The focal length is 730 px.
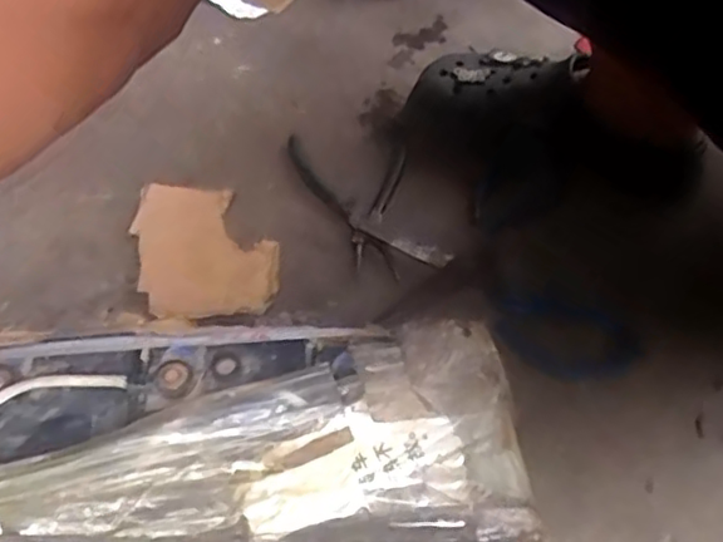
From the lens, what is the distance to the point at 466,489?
28.7cm

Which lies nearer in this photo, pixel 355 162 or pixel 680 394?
pixel 680 394

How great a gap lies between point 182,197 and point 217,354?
0.29 m

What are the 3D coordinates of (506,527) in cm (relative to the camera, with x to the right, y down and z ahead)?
(5.5, 9.7, 27.8)

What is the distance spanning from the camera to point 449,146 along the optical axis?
631mm

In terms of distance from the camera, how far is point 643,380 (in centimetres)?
51.5

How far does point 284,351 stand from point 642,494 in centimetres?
27.3

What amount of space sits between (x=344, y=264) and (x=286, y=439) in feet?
0.96

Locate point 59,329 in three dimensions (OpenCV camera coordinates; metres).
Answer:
(-0.223, 0.043, 0.543)

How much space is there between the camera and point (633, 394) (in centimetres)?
51.0

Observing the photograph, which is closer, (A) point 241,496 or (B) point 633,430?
(A) point 241,496

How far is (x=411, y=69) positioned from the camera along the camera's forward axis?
703 mm

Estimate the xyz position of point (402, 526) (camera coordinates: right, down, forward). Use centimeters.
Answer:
(1.5, 9.7, 27.8)

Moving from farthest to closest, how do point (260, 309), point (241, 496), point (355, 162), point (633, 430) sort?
point (355, 162)
point (260, 309)
point (633, 430)
point (241, 496)

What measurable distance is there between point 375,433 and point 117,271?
1.106 ft

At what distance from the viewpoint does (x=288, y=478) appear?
0.28m

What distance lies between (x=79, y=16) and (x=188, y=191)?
0.37 metres

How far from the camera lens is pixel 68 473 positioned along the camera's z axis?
28.5 centimetres

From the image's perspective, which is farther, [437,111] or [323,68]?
[323,68]

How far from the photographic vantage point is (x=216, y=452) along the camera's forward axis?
0.29 meters

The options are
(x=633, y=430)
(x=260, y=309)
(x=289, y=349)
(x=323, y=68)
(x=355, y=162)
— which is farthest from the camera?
(x=323, y=68)

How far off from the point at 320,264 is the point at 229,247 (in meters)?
0.07

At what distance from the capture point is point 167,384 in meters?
0.32
